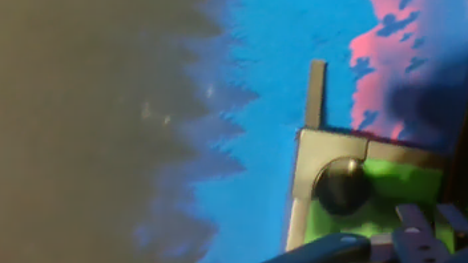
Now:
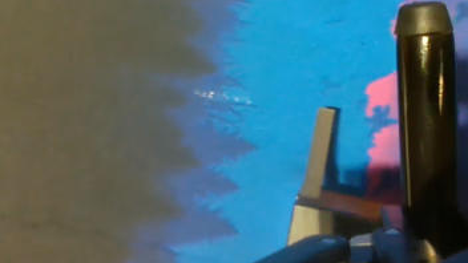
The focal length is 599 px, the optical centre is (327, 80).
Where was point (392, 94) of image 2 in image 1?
[371, 48]
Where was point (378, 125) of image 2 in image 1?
[360, 73]
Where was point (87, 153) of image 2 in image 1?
[115, 104]
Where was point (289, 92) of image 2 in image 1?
[286, 48]
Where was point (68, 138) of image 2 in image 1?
[98, 92]
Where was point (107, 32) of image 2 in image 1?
[129, 1]
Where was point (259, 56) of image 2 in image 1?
[260, 18]
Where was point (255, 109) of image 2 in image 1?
[258, 63]
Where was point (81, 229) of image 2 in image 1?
[113, 169]
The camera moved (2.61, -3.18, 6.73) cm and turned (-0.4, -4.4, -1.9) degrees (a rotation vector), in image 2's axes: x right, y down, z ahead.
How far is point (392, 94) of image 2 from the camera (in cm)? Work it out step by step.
Match in image 1: (371, 48)
Lens distortion: small
Without the rotation = (371, 48) rotated by (0.4, 4.4, 1.9) degrees = (419, 46)
Parallax in y = 46 − 94 = -48 px
Pixels from centre = 46 − 80 = -34 px
Depth = (focal length × move down − pixels from centre × move ahead) / parallax = (599 × (-3.18) − (-34) × 6.73) / (-48) = (-1904.82 − (-228.82)) / (-48) = -1676 / (-48) = 34.9 cm
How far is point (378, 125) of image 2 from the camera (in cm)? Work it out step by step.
Match in image 1: (360, 73)
Lens distortion: small
Without the rotation = (360, 73) rotated by (0.4, 4.4, 1.9) degrees = (407, 71)
Parallax in y = 71 − 125 = -54 px
Pixels from centre = 71 − 80 = -9 px
Depth = (focal length × move down − pixels from centre × move ahead) / parallax = (599 × (-3.18) − (-9) × 6.73) / (-54) = (-1904.82 − (-60.57)) / (-54) = -1844.25 / (-54) = 34.2 cm
